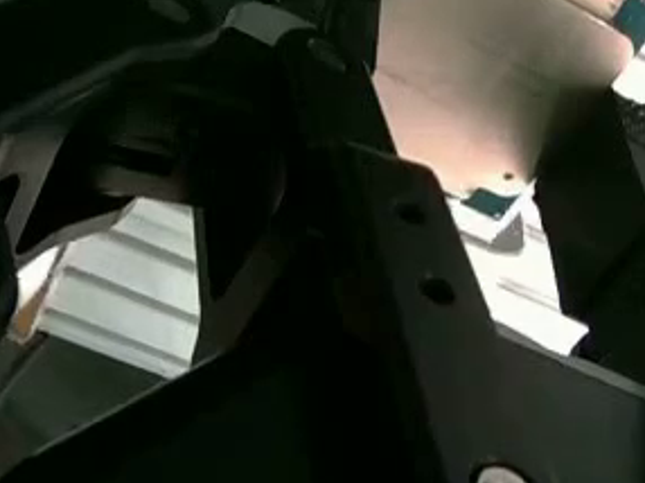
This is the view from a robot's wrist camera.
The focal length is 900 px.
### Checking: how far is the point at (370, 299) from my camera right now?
7.7 centimeters.

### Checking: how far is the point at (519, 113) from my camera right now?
14.7 centimeters.

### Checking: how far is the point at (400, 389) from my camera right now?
7.0 centimeters.

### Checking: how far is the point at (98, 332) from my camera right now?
57.3 centimeters.

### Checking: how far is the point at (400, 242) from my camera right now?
8.2 centimeters.

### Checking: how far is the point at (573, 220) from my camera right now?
14.2 centimeters.

